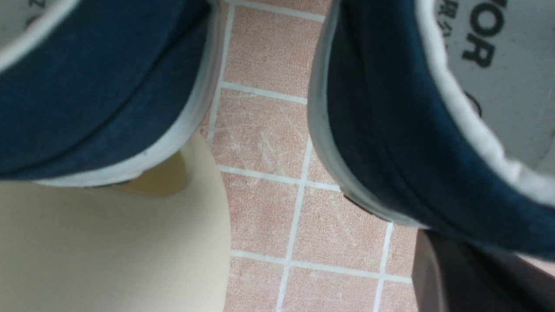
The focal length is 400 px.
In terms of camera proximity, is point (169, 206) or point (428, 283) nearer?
point (428, 283)

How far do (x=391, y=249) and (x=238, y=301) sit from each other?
81 millimetres

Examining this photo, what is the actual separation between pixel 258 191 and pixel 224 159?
2.4 cm

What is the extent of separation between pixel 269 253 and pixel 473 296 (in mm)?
127

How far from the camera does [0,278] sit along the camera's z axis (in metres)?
0.171

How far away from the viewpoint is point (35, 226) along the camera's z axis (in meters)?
0.173

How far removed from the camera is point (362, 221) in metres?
0.202

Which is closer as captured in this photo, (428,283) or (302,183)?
(428,283)

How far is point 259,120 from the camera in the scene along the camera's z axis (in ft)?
0.648

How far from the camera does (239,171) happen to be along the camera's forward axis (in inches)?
7.77

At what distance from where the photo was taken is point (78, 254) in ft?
0.571

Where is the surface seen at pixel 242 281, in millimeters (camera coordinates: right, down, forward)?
(-18, 63, 198)

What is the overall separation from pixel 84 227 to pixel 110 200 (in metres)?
0.016

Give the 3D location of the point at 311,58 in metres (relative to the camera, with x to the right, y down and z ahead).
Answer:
(0.017, -0.049, 0.199)

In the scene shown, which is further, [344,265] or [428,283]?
[344,265]

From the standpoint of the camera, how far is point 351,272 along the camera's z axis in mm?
202

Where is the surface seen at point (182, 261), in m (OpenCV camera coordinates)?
(-0.042, 0.047, 0.179)

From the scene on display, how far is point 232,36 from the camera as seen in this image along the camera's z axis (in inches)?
7.74

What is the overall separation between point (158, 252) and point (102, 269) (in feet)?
0.081

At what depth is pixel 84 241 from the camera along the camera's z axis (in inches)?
6.86

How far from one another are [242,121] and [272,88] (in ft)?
0.073
